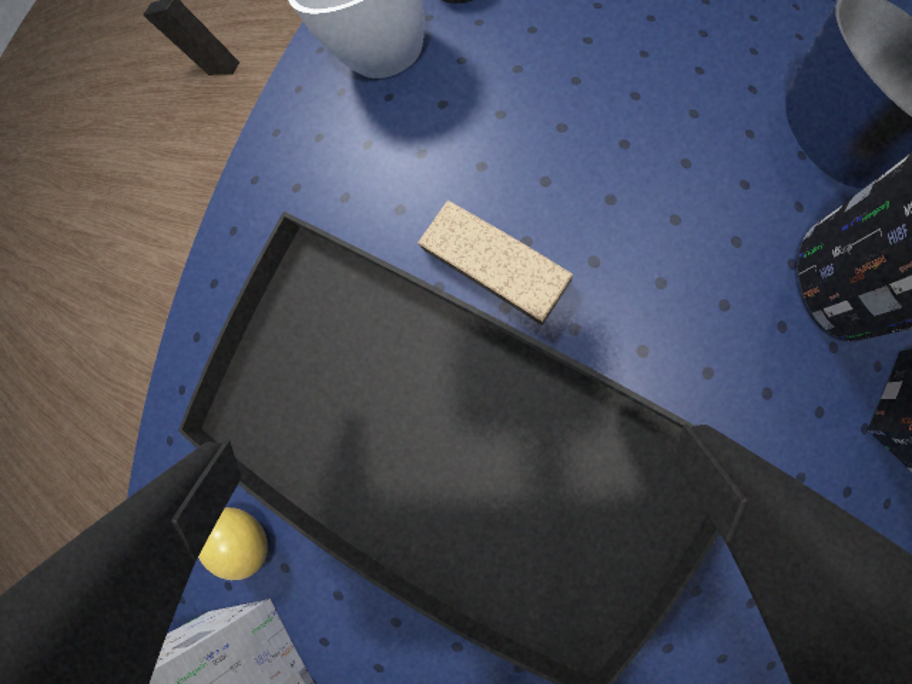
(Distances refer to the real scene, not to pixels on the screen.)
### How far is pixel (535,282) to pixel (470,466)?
3.5 in.

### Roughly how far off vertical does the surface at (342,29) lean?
1 degree.

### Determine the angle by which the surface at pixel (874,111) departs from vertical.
1 degree.

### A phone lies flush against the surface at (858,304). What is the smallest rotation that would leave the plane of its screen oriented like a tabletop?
90 degrees.

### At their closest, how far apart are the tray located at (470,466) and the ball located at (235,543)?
0.5 in.

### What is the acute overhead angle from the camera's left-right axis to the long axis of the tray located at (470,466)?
29 degrees.

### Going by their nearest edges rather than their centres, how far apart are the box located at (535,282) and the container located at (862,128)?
6.4 in.

